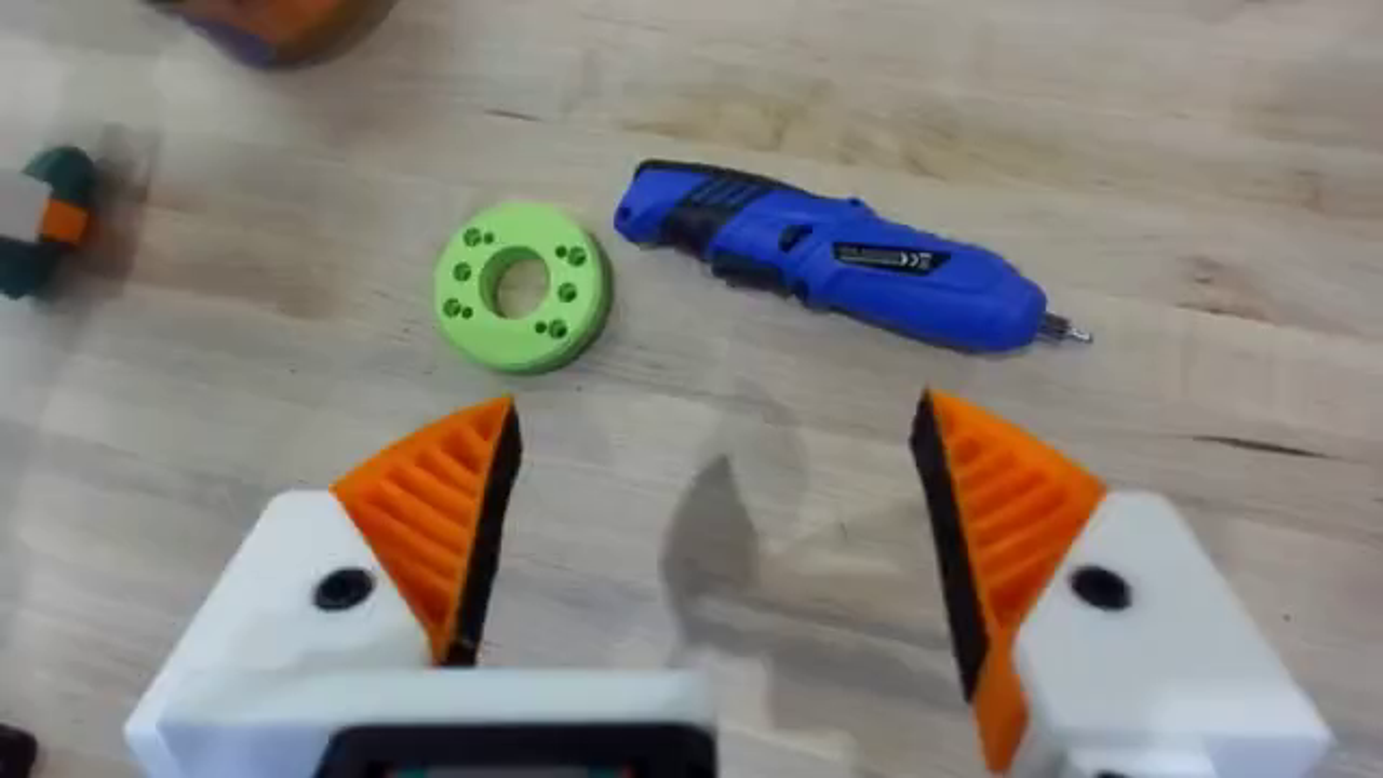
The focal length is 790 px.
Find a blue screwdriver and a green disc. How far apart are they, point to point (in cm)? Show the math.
Blue screwdriver: at (804, 245), depth ≈ 36.2 cm
Green disc: at (521, 230), depth ≈ 40.4 cm
Difference across the image ≈ 14.0 cm
Depth difference = 40.4 - 36.2 = 4.2 cm
Straight-line distance = √(difference across the image² + depth difference²) = √(14.0² + 4.2²) = 14.6 cm
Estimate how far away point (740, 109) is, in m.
0.423
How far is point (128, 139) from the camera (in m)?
0.475
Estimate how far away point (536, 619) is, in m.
0.388
